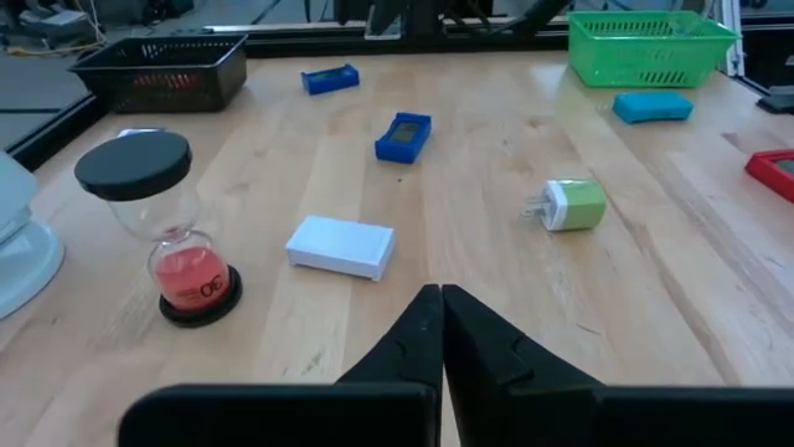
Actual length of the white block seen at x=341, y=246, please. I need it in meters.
0.063 m.

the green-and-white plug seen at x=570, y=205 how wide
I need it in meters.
0.034 m.

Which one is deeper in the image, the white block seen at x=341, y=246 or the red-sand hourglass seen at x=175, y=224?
The white block.

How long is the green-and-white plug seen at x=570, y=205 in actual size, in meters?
0.051 m.

